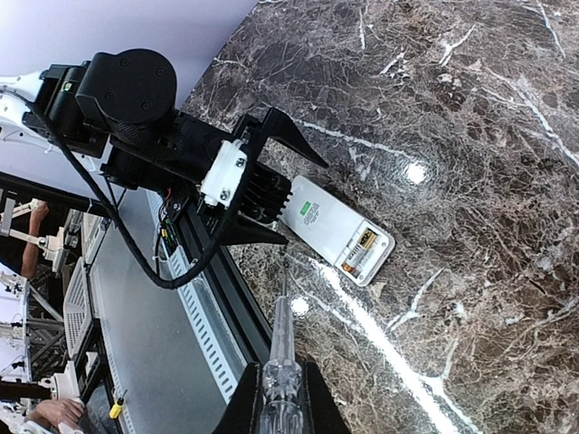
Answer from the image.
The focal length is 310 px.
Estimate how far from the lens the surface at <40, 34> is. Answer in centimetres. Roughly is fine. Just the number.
42
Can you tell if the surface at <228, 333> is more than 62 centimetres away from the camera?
no
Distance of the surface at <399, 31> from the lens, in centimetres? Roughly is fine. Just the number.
31
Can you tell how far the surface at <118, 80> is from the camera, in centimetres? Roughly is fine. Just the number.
17
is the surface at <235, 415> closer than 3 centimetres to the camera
no
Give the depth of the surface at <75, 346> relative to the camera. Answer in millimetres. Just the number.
860
